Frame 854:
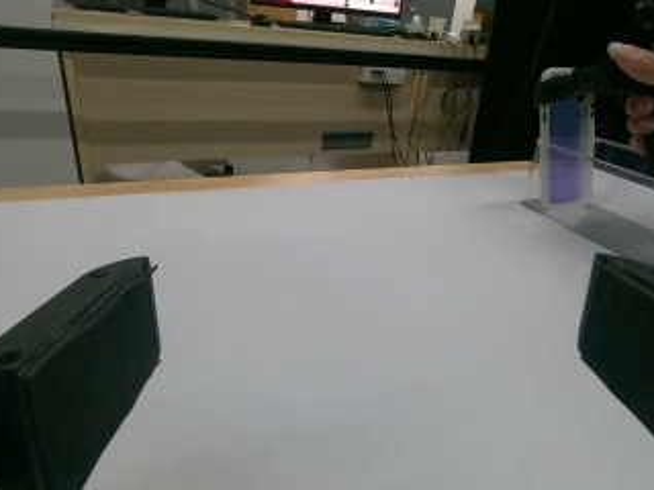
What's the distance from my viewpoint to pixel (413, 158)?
about 1843 millimeters

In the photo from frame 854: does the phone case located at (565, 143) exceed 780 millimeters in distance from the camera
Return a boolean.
false

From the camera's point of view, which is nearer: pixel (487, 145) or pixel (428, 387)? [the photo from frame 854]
pixel (428, 387)

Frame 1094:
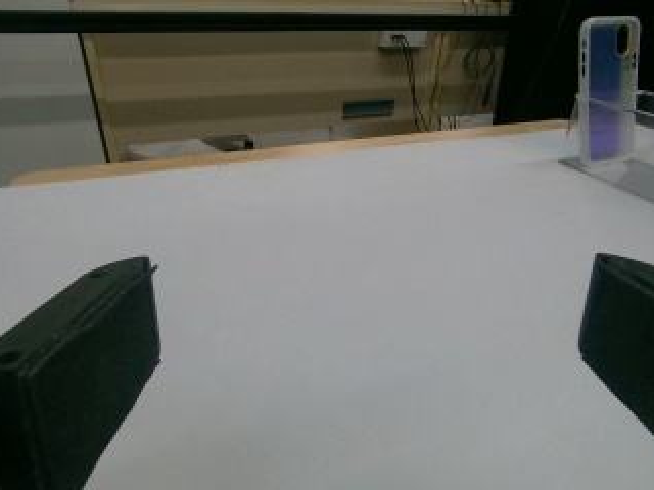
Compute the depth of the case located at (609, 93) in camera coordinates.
about 469 millimeters

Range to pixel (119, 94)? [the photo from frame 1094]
about 1320 millimeters

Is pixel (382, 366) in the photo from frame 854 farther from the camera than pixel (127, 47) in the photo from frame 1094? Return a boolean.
false

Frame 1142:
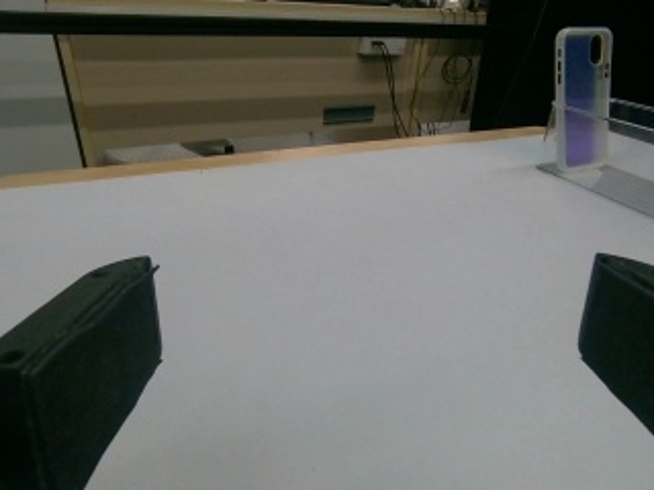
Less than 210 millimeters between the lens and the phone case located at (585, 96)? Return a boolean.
false

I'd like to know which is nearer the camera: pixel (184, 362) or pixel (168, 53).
pixel (184, 362)

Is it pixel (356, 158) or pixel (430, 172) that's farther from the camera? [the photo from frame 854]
pixel (356, 158)

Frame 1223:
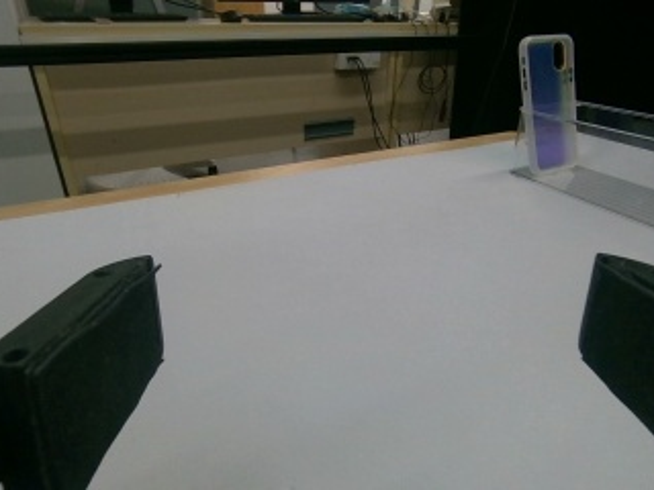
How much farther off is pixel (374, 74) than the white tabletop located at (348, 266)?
about 1347 millimeters

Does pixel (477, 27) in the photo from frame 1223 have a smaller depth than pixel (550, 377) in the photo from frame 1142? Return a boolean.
false

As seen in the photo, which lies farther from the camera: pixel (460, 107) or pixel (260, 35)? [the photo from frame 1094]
pixel (460, 107)

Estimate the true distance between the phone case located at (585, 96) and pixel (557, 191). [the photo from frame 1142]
about 124 millimeters

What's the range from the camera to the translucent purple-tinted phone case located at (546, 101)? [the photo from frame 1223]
about 490 millimeters

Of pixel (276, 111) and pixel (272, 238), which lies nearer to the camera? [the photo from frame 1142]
pixel (272, 238)

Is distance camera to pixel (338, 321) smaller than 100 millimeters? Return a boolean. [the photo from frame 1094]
false

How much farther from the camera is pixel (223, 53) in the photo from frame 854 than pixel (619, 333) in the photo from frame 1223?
989 millimeters

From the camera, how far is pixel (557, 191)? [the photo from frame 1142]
about 445 millimeters

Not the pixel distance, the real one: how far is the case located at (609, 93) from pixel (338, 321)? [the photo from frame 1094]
about 419 millimeters

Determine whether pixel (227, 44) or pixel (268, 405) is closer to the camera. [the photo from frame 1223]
pixel (268, 405)

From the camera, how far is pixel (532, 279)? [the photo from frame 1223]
about 311 millimeters

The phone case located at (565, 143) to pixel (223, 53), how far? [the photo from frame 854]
about 861 millimeters

